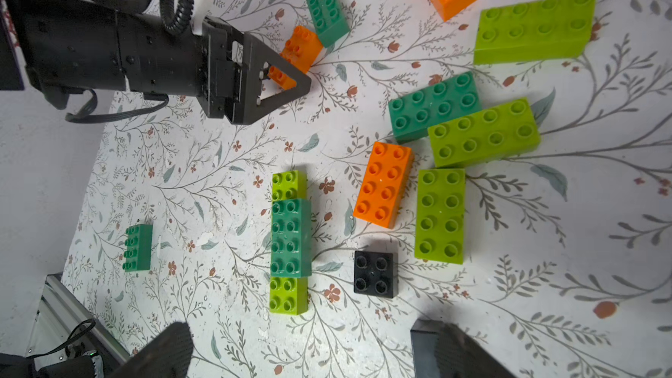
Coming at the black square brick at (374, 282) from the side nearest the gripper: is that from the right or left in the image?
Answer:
left
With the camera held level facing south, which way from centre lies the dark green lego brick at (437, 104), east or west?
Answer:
west
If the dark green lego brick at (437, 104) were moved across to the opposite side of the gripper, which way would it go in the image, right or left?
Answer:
left
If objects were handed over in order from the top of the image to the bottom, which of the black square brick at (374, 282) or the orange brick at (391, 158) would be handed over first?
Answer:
the orange brick
